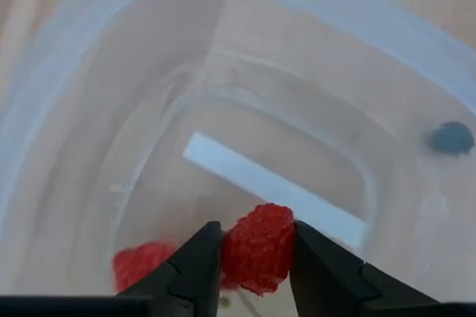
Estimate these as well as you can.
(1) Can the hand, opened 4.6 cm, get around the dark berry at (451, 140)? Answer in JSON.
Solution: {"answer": true}
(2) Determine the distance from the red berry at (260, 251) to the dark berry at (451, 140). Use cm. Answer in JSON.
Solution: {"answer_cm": 10.6}
